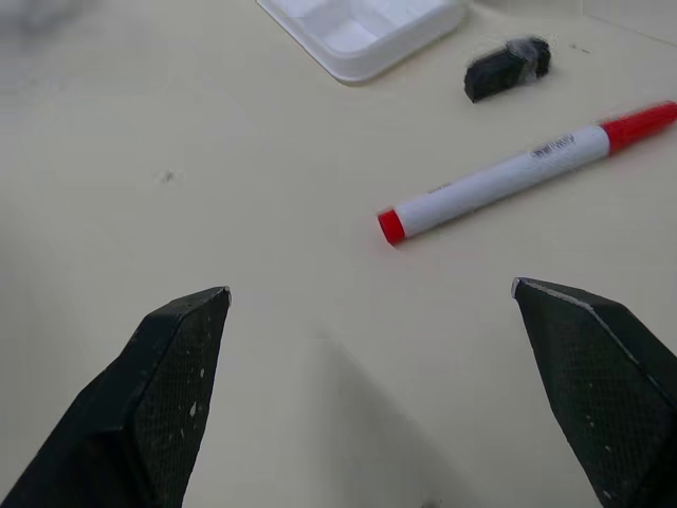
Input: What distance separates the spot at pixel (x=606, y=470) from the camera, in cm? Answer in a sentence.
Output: The depth is 6.8 centimeters.
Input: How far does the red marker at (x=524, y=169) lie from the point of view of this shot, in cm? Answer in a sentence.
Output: That's 16.5 centimeters.
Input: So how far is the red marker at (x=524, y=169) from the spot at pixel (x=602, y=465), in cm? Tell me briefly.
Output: Around 12.2 centimeters.
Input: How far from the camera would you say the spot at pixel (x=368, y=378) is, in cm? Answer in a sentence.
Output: It's roughly 14.3 centimeters from the lens.
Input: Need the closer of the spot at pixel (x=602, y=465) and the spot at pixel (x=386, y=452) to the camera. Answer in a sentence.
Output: Pretty sure it's the spot at pixel (x=602, y=465).
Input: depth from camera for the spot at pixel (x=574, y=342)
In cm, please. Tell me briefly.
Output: Depth: 7.7 centimeters.
